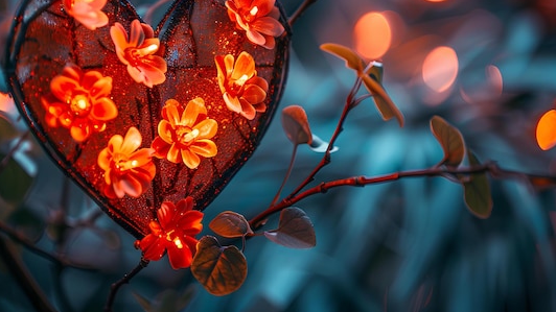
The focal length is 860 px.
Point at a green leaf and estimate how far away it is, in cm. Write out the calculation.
Location: (478, 191)
Edges: (470, 150), (482, 217)
Span in the image = √((482 - 470)² + (217 - 150)²) = 68 px
Actual span ≈ 3.5 cm
Distance from the camera = focal length × actual span / span in the image = 860 × 3.5 / 68 = 44.3 cm
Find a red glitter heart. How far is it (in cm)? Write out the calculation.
Location: (136, 99)
Edges: (6, 72), (276, 105)
Span in the image = √((276 - 6)² + (105 - 72)²) = 272 px
Actual span ≈ 13.9 cm
Distance from the camera = focal length × actual span / span in the image = 860 × 13.9 / 272 = 43.9 cm
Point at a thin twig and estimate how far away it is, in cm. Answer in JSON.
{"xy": [395, 177], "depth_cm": 44.2}
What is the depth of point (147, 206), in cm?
44.3
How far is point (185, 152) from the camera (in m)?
0.429
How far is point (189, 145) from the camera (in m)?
0.431
